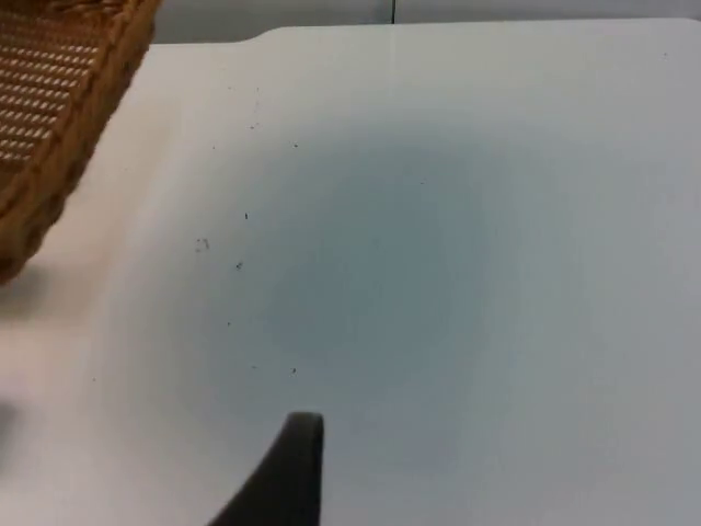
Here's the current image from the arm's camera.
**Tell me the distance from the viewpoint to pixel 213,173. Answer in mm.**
576 millimetres

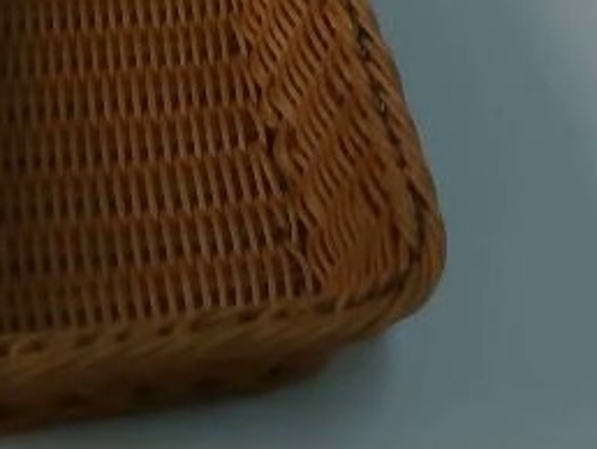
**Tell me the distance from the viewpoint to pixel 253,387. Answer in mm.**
439 millimetres

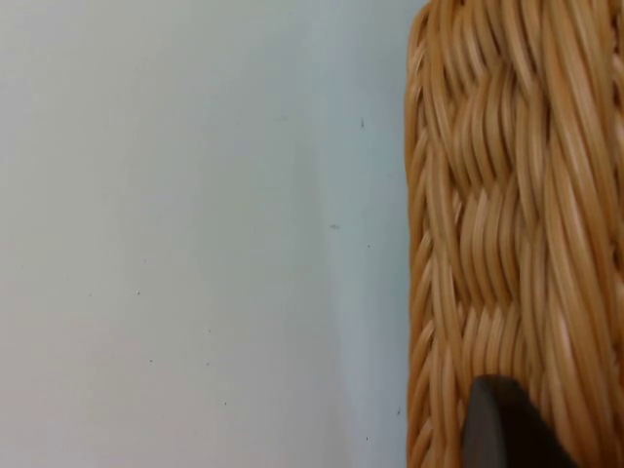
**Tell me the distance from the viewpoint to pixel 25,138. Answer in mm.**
259 millimetres

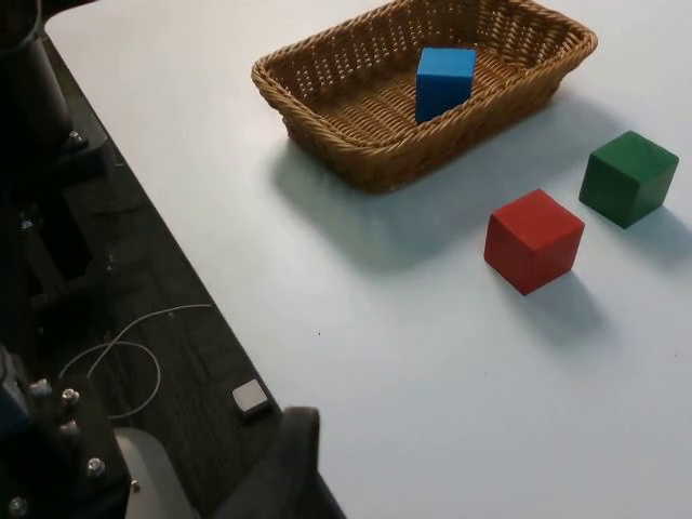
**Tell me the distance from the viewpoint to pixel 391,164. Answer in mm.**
556 millimetres

